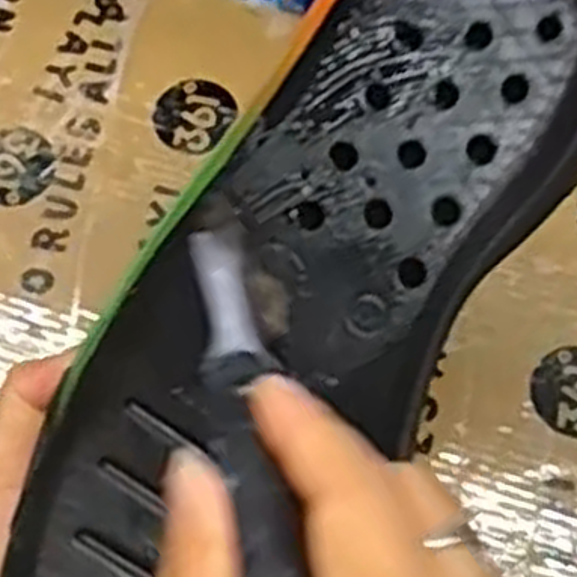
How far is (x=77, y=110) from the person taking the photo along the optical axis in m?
0.471

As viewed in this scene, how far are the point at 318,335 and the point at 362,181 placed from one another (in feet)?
0.140

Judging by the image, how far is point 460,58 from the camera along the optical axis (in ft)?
1.014

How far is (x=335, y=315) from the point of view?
308 millimetres

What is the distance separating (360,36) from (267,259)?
65 millimetres

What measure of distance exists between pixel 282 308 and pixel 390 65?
72 mm

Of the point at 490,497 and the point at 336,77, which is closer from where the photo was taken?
the point at 336,77

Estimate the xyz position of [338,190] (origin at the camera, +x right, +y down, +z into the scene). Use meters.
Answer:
(0.013, -0.026, 0.311)

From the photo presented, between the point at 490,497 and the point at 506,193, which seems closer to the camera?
the point at 506,193

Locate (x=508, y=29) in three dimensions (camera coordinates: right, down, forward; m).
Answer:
(0.058, -0.068, 0.307)

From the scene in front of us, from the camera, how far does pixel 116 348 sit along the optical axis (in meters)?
0.318

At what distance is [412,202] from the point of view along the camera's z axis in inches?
12.01

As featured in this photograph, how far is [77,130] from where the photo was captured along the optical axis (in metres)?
0.468

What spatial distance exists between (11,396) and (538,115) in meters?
0.169

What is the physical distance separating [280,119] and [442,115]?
0.143ft

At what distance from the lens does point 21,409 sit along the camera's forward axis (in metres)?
0.336

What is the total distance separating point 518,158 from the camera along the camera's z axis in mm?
295

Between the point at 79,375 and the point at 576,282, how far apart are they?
206 millimetres

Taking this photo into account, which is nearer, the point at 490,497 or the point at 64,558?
the point at 64,558

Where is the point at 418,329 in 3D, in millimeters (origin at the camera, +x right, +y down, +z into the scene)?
(33, 11, 297)

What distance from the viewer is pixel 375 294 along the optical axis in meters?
0.305
